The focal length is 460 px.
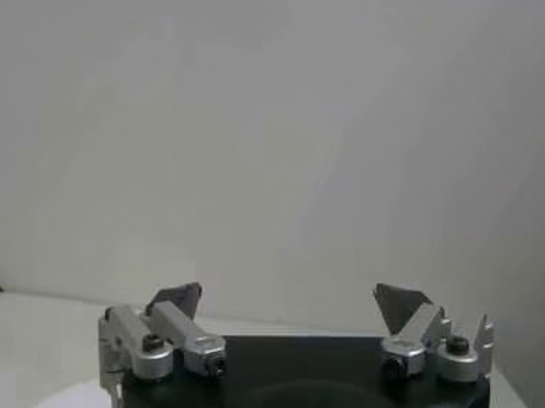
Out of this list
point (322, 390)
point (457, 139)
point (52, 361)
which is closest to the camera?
point (322, 390)

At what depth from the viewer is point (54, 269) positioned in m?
0.628

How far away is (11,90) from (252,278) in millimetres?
396

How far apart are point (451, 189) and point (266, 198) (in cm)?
22.5

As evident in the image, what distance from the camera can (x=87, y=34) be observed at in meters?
0.558

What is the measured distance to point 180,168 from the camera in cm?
58.0

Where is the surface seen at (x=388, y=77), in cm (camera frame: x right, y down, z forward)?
(13.5, -14.8, 53.3)

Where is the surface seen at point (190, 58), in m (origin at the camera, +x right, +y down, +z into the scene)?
(-0.100, -0.177, 0.550)

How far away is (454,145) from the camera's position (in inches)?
21.40

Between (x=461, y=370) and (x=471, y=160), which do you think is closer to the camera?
(x=461, y=370)

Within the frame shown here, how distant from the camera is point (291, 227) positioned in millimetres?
583

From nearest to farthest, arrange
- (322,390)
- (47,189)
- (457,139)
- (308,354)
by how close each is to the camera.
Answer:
(322,390)
(308,354)
(457,139)
(47,189)

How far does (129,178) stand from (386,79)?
342 millimetres

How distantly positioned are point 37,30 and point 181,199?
0.922 feet

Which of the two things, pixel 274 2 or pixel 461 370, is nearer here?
pixel 461 370

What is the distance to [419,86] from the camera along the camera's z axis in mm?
532

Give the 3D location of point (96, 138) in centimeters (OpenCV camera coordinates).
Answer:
(-22.6, -8.5, 58.3)

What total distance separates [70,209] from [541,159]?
59.2 cm

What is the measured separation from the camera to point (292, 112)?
1.811ft

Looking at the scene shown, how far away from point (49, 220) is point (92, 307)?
0.426 feet

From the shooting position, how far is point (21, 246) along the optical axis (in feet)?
2.055

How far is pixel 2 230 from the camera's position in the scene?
625 mm

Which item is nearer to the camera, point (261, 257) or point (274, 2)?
point (274, 2)
